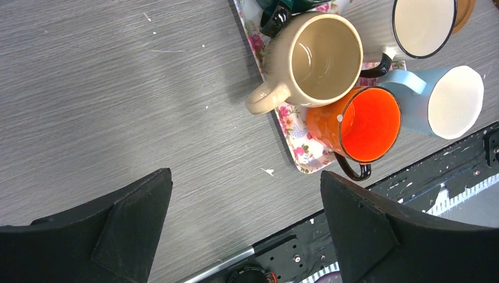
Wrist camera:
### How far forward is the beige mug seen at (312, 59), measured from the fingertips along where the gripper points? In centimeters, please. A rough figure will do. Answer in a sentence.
Along the tool axis, the beige mug seen at (312, 59) sits beyond the tool tip by 21 cm.

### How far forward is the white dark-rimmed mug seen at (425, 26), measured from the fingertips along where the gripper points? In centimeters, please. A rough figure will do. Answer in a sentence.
Along the tool axis, the white dark-rimmed mug seen at (425, 26) sits beyond the tool tip by 20 cm.

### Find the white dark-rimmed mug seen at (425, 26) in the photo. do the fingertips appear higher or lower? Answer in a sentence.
In the photo, the fingertips appear lower than the white dark-rimmed mug seen at (425, 26).

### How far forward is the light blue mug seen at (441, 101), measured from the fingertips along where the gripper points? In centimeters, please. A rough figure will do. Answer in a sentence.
Along the tool axis, the light blue mug seen at (441, 101) sits beyond the tool tip by 13 cm.

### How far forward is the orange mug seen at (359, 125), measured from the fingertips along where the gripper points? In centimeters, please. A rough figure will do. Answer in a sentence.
Along the tool axis, the orange mug seen at (359, 125) sits beyond the tool tip by 16 cm.

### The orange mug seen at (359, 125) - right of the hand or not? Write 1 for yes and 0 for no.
1

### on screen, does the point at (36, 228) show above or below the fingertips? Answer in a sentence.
The point at (36, 228) appears below the fingertips in the shot.

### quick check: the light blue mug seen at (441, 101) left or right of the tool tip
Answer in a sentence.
From the hand's current position, the light blue mug seen at (441, 101) is to the right.

